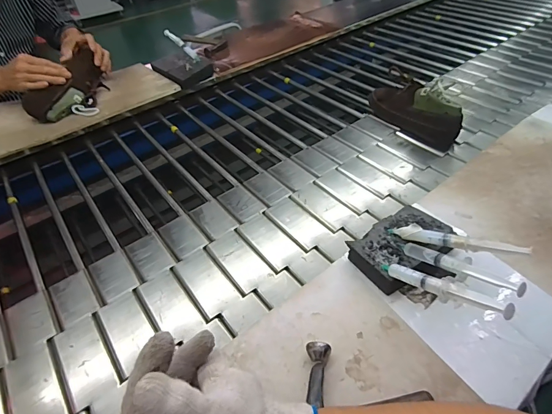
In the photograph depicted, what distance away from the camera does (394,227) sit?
499 millimetres

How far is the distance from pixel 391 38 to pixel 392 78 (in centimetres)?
32.2

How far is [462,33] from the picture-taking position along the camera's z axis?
4.161 ft

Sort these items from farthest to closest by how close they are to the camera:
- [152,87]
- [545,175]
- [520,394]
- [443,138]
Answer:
1. [152,87]
2. [443,138]
3. [545,175]
4. [520,394]

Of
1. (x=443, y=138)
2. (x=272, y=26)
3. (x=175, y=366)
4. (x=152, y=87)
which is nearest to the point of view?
(x=175, y=366)

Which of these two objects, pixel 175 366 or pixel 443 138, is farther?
pixel 443 138

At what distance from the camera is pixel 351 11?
204.5 cm

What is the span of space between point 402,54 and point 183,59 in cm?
71.7

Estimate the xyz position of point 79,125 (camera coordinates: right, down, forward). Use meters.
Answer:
(-0.491, -0.204, 0.880)

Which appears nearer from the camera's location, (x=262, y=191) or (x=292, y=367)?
(x=292, y=367)

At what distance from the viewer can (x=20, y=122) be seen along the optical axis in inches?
33.21

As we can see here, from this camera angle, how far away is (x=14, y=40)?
101.7 cm

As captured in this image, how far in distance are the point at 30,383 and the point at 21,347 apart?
0.063m

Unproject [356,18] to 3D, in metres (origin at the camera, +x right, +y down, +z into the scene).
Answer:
(0.465, -1.096, 2.044)

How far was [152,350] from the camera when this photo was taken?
25.2cm

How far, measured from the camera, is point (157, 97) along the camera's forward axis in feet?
3.133

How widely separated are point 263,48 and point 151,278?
3.083 ft

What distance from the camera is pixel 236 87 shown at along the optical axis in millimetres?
1063

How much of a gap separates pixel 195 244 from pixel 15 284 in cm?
54.7

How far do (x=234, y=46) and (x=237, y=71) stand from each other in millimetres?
189

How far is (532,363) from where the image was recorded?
391 mm

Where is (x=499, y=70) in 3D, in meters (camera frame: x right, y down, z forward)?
(0.650, -0.397, 1.028)

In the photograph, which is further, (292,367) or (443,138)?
(443,138)
